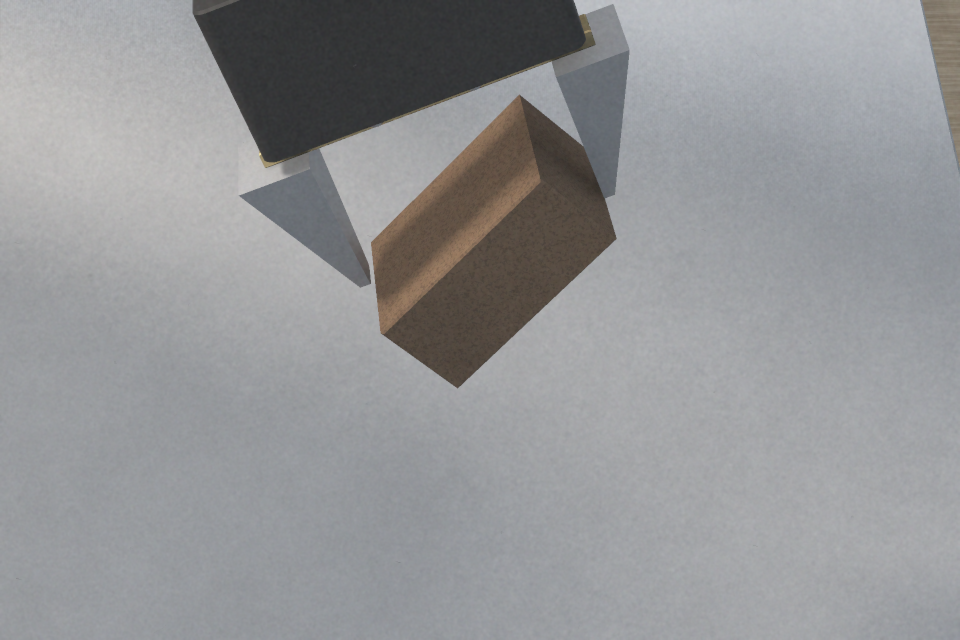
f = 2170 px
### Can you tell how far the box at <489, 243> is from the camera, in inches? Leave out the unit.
28.0

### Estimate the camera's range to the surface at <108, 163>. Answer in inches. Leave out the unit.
37.2

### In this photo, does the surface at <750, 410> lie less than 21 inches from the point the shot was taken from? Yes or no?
no

